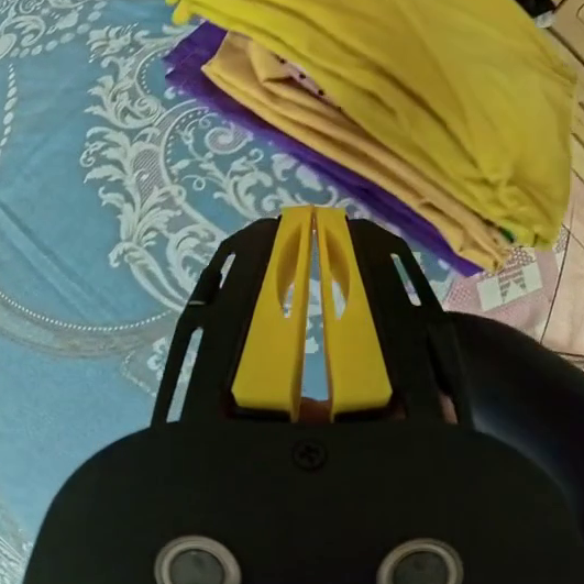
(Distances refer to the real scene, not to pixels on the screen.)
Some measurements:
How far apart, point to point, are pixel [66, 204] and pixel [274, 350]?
239 millimeters
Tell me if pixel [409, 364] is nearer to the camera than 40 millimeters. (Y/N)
N
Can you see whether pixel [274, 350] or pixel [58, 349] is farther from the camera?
pixel [58, 349]
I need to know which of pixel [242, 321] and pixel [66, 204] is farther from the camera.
pixel [66, 204]
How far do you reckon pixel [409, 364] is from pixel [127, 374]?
211 millimeters
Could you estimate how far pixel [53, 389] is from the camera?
201 millimeters
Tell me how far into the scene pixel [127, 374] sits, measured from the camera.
213 millimeters
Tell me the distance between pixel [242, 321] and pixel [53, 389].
224 millimeters
